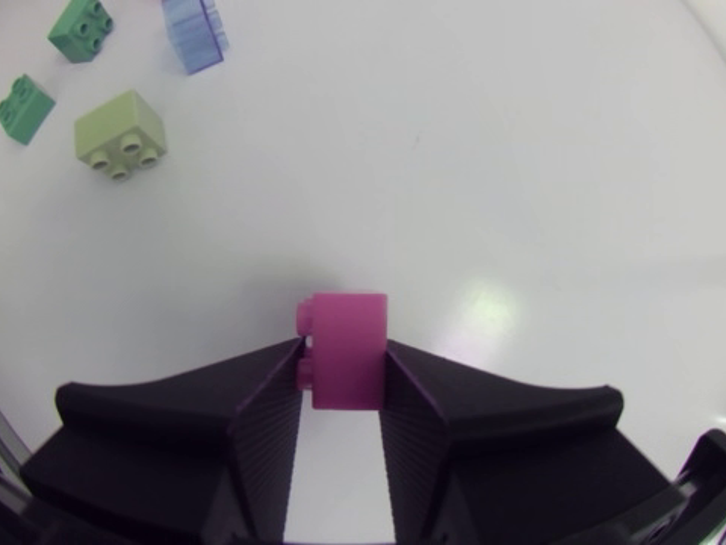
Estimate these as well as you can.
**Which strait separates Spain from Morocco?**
The Strait of Gibraltar separates Spain from Morocco.

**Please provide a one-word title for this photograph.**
Grasp

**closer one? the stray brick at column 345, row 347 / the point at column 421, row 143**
stray brick at column 345, row 347

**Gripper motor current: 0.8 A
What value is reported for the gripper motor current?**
The reported gripper motor current is 0.8 A.

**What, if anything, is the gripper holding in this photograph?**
A pink toy brick

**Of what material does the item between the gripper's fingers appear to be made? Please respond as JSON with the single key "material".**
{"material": "plastic"}

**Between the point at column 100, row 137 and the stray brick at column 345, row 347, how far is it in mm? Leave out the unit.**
118

